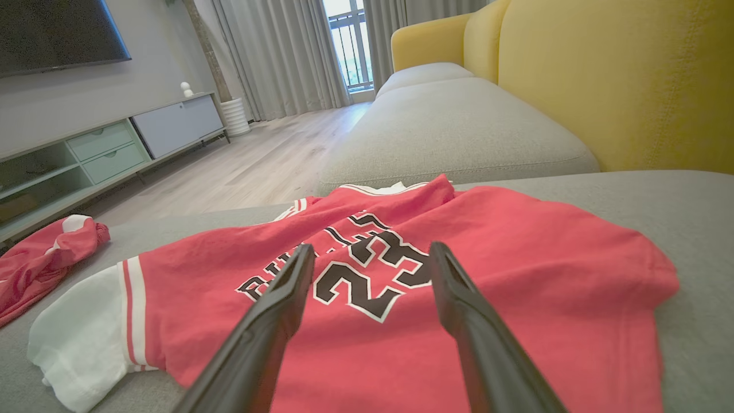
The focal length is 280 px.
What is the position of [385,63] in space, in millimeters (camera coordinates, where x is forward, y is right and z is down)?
(3219, 200, -1898)

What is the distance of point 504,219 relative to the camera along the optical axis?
0.255m

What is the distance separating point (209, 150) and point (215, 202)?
1565mm

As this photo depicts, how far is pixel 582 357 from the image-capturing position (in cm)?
15.2

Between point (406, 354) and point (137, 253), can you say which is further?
point (137, 253)

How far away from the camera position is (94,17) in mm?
1912

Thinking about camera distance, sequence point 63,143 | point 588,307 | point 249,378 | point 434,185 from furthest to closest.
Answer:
point 63,143 → point 434,185 → point 588,307 → point 249,378

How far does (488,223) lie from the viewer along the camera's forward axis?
262 millimetres

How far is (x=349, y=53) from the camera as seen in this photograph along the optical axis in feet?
11.067

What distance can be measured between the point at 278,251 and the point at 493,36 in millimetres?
1544

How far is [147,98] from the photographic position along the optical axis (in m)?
2.395

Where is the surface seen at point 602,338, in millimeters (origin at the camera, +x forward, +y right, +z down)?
(158, 135, 63)

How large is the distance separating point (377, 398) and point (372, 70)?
368.5 cm

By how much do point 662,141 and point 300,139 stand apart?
240.1 centimetres

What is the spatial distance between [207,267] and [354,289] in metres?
0.142

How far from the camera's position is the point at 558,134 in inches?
21.77

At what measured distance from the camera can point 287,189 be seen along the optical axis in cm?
152.1

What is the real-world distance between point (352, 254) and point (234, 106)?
11.010 feet

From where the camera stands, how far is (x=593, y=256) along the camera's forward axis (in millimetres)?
187

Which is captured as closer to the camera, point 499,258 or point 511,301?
point 511,301

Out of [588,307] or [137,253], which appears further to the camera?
[137,253]

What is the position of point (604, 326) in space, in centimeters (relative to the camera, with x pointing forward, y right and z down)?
(16.2, 13.9, 5.7)

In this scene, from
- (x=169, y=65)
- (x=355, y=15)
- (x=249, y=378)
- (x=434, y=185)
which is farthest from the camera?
(x=355, y=15)
